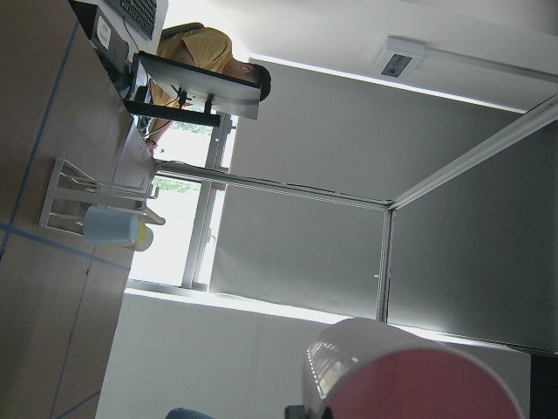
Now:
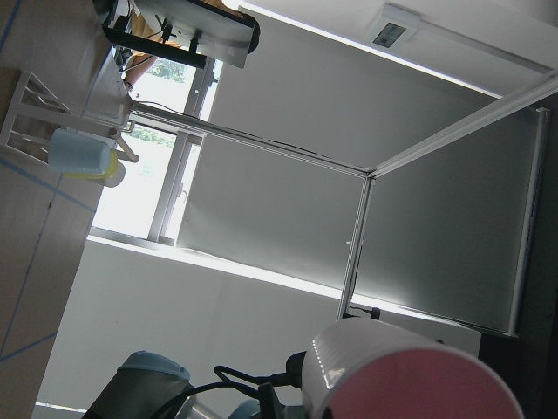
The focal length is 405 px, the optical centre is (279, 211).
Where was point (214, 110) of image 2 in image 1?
[234, 157]
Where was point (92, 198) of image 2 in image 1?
[126, 258]
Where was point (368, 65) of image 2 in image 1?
[379, 96]
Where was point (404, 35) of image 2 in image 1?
[411, 63]
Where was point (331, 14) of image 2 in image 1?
[338, 53]
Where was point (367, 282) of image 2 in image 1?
[403, 311]
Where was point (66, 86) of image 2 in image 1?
[95, 163]
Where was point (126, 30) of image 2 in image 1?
[146, 99]
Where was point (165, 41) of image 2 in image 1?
[181, 106]
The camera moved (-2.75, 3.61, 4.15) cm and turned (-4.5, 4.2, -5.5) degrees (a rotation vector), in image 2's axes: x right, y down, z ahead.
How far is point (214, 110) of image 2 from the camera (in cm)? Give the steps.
In image 1: (234, 157)
Lens distortion: small
Without the rotation = (234, 157) rotated by (4.5, -4.2, 5.5) degrees = (210, 118)
Disparity in y = 118 − 110 = 8 px, too small to triangulate
Depth by eye ≈ 270.9 cm
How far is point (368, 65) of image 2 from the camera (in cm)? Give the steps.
In image 1: (379, 96)
Lens distortion: small
Without the rotation = (379, 96) rotated by (4.5, -4.2, 5.5) degrees = (362, 72)
Disparity in y = 72 − 65 = 7 px, too small to triangulate
Depth by eye ≈ 290.2 cm
